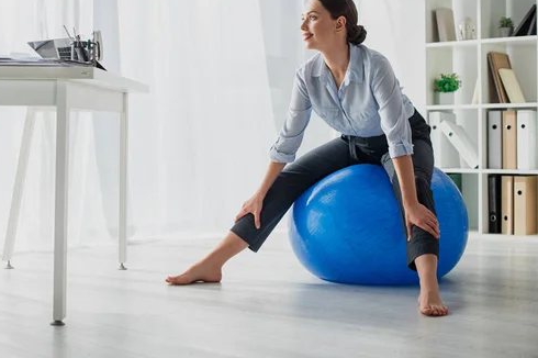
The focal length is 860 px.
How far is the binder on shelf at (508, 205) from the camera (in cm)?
437.3
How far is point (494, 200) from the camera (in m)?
4.410
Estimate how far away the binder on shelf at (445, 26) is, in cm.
468.4
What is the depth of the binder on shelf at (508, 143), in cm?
438.7
